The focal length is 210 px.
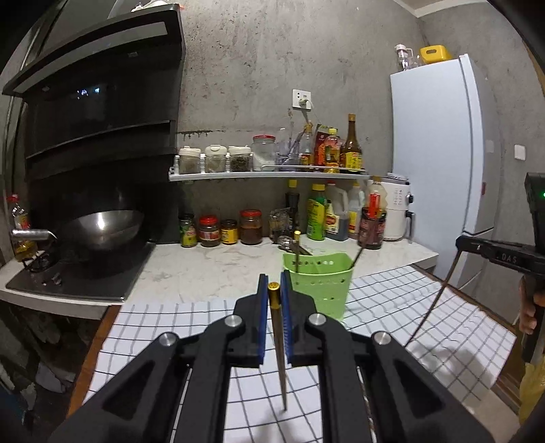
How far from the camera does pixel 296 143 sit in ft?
2.471

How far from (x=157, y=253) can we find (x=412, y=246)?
43.12 inches

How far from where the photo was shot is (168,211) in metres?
0.768

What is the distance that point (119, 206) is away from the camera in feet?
2.267

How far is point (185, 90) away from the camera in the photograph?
2.133 ft

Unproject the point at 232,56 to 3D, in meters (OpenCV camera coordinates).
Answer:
(-0.165, -0.723, 0.646)

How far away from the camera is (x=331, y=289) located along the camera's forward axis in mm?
380

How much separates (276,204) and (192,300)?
1.790 ft

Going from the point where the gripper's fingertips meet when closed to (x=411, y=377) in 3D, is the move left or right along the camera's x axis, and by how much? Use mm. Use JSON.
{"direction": "right", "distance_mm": 47}

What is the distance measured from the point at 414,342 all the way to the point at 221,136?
0.893 m

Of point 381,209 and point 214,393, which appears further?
point 381,209

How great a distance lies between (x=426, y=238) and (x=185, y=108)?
47.50 inches

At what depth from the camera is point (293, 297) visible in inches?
3.88

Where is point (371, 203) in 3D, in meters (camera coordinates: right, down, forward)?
(0.390, -0.104, 0.757)

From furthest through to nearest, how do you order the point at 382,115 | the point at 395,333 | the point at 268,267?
the point at 382,115
the point at 268,267
the point at 395,333

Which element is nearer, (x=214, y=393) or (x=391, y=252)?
(x=214, y=393)

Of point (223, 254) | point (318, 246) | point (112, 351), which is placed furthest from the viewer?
point (318, 246)

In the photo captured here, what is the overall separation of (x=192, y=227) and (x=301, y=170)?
47.4 cm

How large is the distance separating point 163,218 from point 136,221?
14.9 cm

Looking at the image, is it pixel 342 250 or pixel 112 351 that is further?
pixel 342 250

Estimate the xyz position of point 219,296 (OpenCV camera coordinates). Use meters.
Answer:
(-0.132, 0.169, 0.498)

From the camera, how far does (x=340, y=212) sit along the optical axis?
34.45 inches

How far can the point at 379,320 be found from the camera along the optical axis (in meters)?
0.392

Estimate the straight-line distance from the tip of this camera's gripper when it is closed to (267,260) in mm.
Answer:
583

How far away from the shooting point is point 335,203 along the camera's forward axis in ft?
2.878

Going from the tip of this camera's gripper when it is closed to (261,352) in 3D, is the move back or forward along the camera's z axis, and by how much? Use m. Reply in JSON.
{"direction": "back", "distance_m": 0.064}

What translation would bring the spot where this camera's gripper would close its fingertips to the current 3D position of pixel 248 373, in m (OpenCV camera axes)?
(-0.038, 0.199, 0.151)
